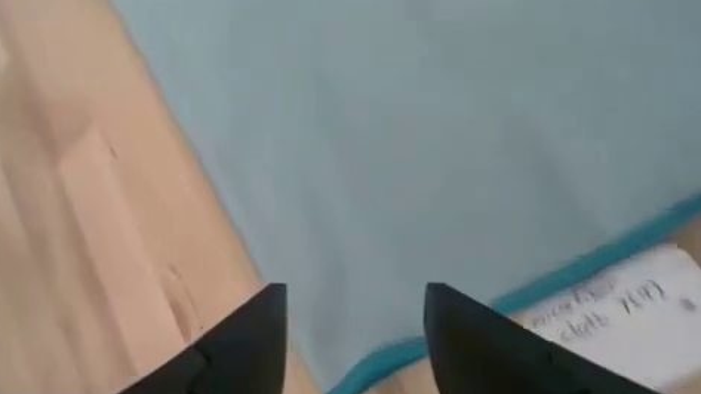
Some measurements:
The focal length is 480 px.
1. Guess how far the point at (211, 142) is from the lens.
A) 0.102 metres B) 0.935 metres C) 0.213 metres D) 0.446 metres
C) 0.213 metres
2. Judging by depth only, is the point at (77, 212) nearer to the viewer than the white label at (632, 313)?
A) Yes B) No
B) No
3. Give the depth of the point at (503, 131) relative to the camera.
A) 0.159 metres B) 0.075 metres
A) 0.159 metres
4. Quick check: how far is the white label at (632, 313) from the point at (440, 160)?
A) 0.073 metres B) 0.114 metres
A) 0.073 metres
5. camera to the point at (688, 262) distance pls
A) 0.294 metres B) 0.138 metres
B) 0.138 metres
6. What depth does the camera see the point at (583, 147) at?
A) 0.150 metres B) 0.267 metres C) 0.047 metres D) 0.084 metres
A) 0.150 metres
